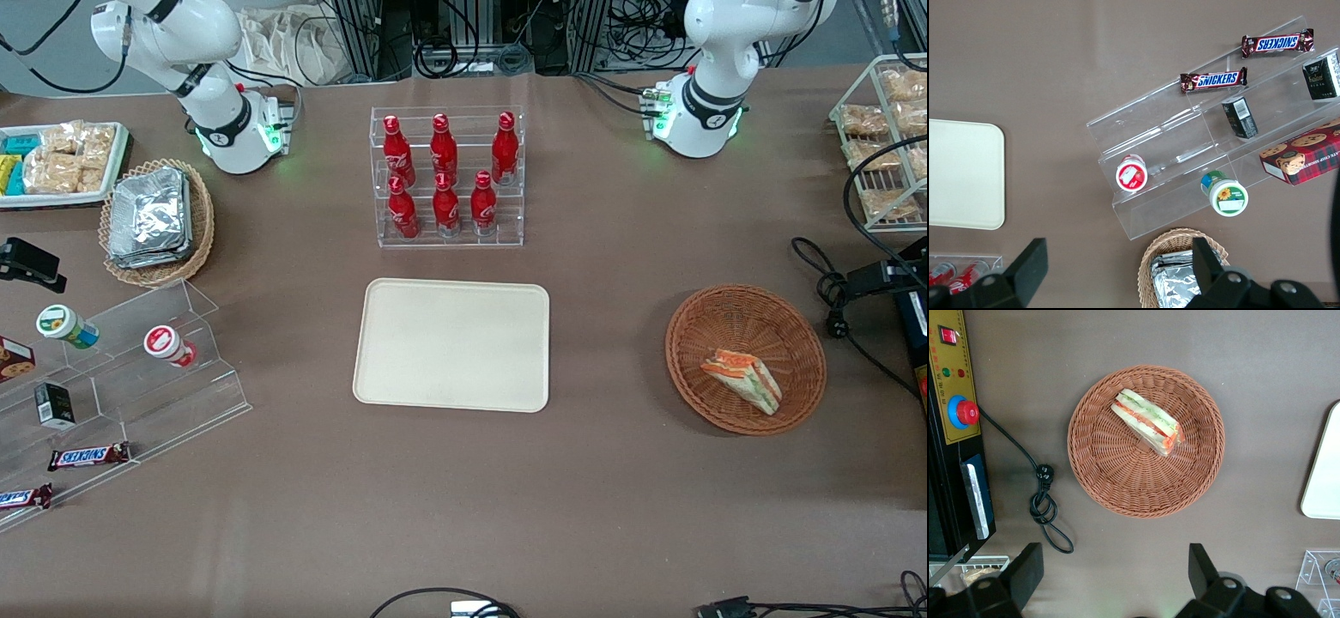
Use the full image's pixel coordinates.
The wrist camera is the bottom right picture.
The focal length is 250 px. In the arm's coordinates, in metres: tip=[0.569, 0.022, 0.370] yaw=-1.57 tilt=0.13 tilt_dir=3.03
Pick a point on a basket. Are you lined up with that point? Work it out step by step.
Basket: at (1121, 477)
Where the gripper would land: (1131, 442)
Gap right in the image ≈ -0.021 m
Gap up in the image ≈ -0.075 m
Image right, in the arm's axes = (cos(yaw), sin(yaw)) = (cos(-1.57), sin(-1.57)) = (0.001, -1.000)
Image up, in the arm's axes = (-sin(yaw), cos(yaw)) = (1.000, 0.001)
Move = gap right * image right + gap up * image up = -0.021 * (0.001, -1.000) + (-0.075) * (1.000, 0.001) = (-0.075, 0.021) m
Target = tip + move = (0.569, 0.022) + (-0.075, 0.021) = (0.494, 0.043) m
Length of the move = sqrt((-0.075)^2 + 0.021^2) = 0.078 m
Lined up (within 0.02 m)? 0.078 >= 0.02, so no
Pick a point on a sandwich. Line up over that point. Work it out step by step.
Sandwich: at (1147, 423)
Where the gripper would land: (1131, 442)
Gap right in the image ≈ 0.029 m
Gap up in the image ≈ 0.049 m
Image right, in the arm's axes = (cos(yaw), sin(yaw)) = (cos(-1.57), sin(-1.57)) = (0.001, -1.000)
Image up, in the arm's axes = (-sin(yaw), cos(yaw)) = (1.000, 0.001)
Move = gap right * image right + gap up * image up = 0.029 * (0.001, -1.000) + 0.049 * (1.000, 0.001) = (0.049, -0.029) m
Target = tip + move = (0.569, 0.022) + (0.049, -0.029) = (0.618, -0.007) m
Length of the move = sqrt(0.049^2 + (-0.029)^2) = 0.057 m
Lined up before moving (within 0.02 m)? 0.057 >= 0.02, so no
